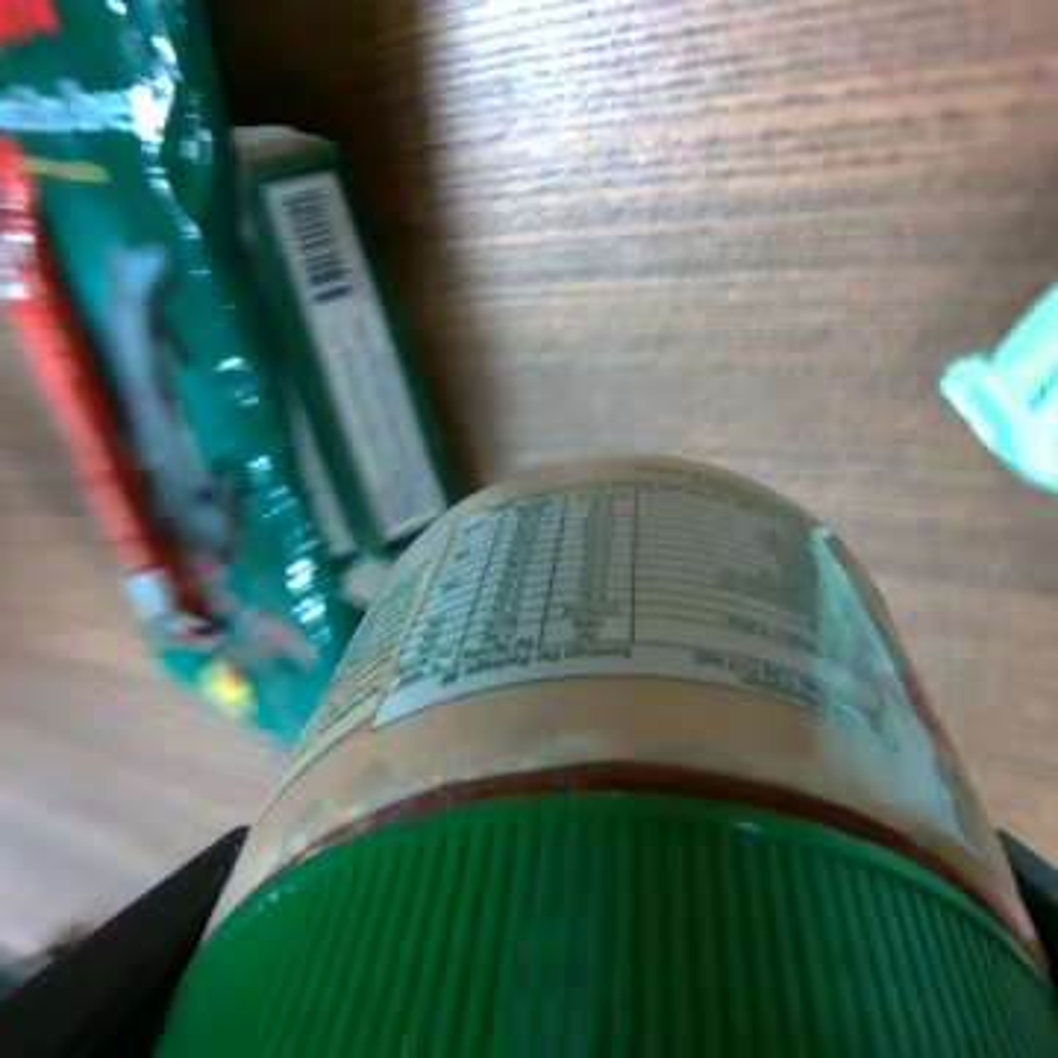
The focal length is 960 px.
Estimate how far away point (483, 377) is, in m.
0.225
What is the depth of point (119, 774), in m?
0.412
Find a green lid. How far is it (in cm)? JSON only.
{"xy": [553, 924], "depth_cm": 5.3}
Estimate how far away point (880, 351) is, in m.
0.179
